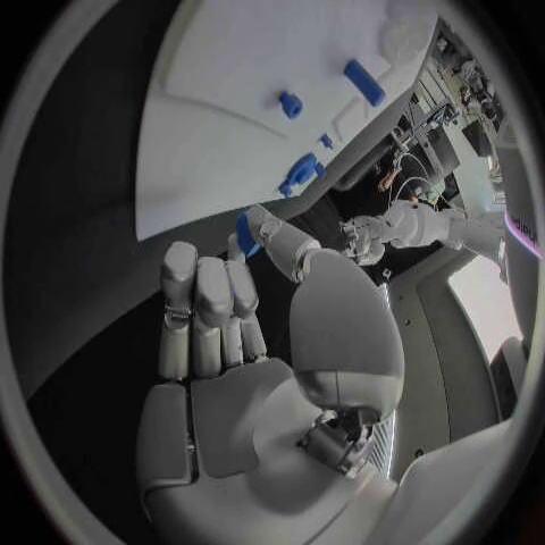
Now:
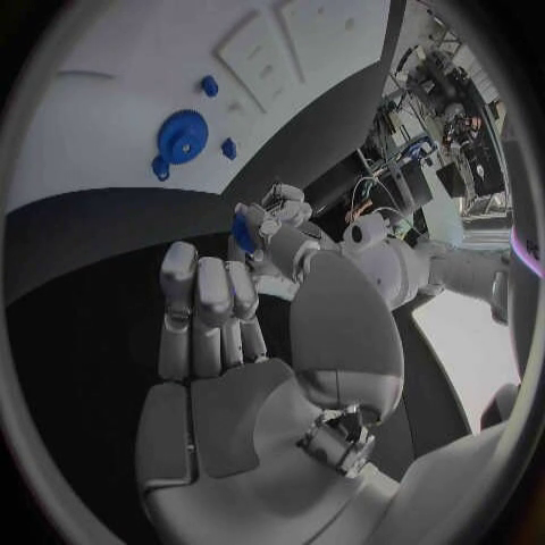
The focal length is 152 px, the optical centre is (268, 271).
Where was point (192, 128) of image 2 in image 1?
[312, 164]
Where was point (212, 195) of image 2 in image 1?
[293, 195]
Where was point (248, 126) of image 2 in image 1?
[330, 150]
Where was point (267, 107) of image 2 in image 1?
[344, 139]
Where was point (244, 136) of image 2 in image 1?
[326, 156]
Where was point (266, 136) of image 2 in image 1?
[336, 152]
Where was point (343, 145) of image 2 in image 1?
[379, 135]
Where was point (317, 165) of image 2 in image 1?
[359, 154]
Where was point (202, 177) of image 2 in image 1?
[295, 186]
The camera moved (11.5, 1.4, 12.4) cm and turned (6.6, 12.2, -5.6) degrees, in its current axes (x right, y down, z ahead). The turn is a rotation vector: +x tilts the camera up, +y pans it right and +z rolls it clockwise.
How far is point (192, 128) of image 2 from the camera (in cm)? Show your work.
Match in image 1: (312, 164)
Lens distortion: too large to triangulate
Depth by eye ~ 12.4 cm
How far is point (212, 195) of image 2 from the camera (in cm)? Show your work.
Match in image 1: (293, 195)
Lens distortion: too large to triangulate
Depth by eye ~ 30.2 cm
